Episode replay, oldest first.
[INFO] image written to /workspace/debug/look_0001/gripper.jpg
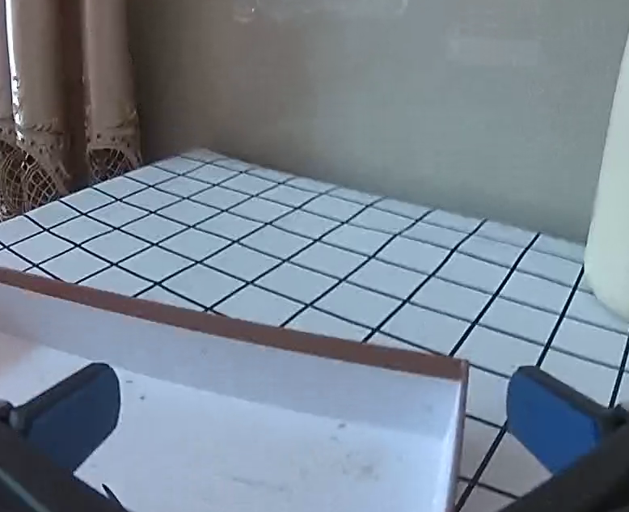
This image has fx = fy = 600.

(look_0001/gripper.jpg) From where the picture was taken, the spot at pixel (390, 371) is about 260 mm away.
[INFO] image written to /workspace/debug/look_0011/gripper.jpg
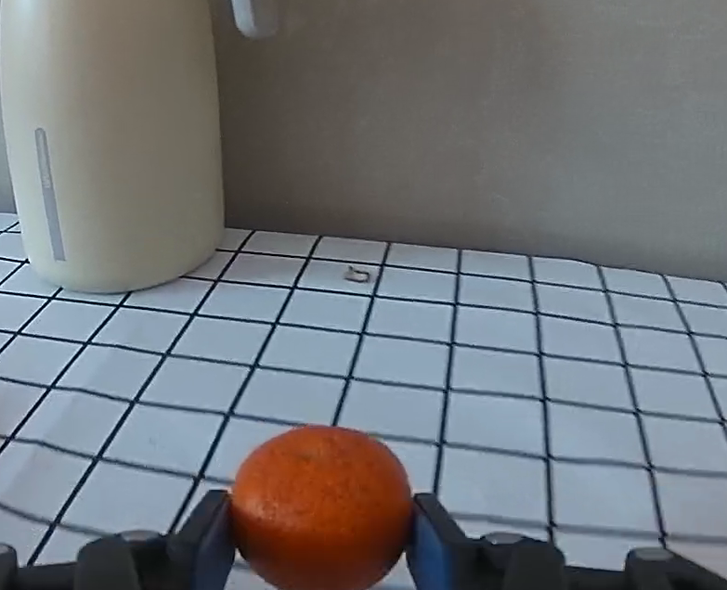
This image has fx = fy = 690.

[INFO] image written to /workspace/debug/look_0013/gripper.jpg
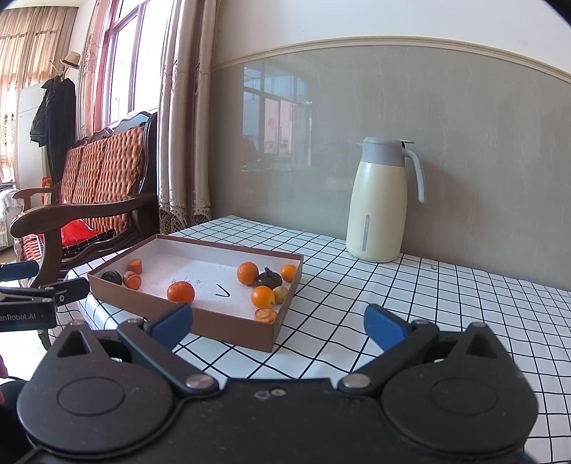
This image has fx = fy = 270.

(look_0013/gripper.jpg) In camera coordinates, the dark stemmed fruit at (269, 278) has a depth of 444 mm.
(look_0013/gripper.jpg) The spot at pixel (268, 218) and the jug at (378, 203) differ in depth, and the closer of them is the jug at (378, 203).
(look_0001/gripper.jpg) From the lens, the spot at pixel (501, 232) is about 476 mm away.
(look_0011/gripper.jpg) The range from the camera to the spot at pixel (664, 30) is 395 mm.
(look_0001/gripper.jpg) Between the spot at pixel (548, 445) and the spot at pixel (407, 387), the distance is 151 mm.
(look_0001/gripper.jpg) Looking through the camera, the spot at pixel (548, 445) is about 110 mm away.
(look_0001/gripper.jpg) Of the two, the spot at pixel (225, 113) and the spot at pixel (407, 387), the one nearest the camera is the spot at pixel (407, 387).
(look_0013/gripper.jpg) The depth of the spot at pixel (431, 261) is 591 mm.
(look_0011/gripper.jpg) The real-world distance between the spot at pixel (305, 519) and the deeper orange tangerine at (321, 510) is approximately 4 mm.
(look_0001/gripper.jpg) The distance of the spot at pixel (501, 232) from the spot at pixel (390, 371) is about 256 mm.
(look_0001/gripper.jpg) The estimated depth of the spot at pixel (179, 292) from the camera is 392 mm.
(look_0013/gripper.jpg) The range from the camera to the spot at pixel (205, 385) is 54 mm.
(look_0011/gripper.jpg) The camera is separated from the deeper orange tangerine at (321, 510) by 124 mm.
